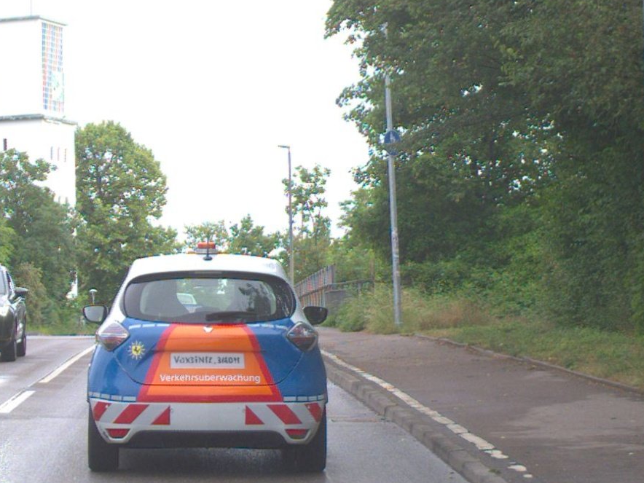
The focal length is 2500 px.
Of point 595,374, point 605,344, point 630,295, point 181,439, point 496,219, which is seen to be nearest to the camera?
point 181,439

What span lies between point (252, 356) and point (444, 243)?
4825cm

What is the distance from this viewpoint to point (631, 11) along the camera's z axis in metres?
26.7

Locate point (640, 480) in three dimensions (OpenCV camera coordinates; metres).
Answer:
(2.07, 1.54, 16.31)

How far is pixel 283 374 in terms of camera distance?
55.0ft

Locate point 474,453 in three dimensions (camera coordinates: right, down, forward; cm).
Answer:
(112, 154, 1832)

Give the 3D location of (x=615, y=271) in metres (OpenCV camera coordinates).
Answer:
(4.39, 0.45, 37.58)

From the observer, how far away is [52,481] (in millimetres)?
17336

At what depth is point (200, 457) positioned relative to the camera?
16.7 metres

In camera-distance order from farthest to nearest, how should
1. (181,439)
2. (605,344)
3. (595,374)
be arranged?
(605,344) → (595,374) → (181,439)

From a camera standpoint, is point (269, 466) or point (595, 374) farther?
point (595, 374)

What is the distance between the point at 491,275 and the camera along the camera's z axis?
63.2m

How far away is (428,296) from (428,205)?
26.4ft

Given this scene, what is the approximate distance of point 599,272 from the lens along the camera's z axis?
38.3 metres

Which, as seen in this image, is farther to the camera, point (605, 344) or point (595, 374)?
point (605, 344)

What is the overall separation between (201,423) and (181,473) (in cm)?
36

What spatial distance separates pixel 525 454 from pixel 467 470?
55cm

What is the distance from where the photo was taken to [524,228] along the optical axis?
6476 cm

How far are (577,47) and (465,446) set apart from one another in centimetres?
1129

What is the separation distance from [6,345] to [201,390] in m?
24.2

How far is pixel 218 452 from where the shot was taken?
666 inches

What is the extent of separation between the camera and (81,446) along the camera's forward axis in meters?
20.0

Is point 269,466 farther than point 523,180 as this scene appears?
No
